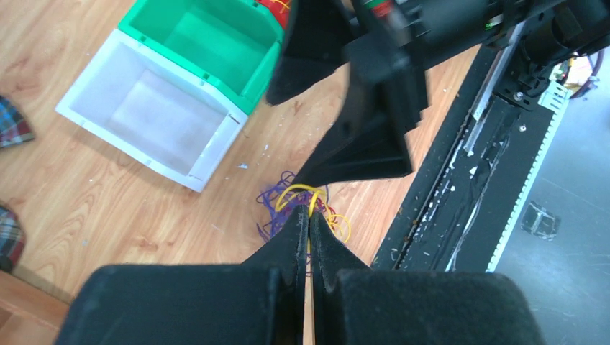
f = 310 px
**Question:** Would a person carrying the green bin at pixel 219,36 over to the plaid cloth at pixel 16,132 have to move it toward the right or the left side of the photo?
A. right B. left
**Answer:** B

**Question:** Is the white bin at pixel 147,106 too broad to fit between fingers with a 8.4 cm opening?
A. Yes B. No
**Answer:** A

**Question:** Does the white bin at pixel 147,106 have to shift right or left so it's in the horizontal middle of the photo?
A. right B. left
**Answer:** A

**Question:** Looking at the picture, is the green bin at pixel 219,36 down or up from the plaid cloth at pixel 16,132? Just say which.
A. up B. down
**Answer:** A

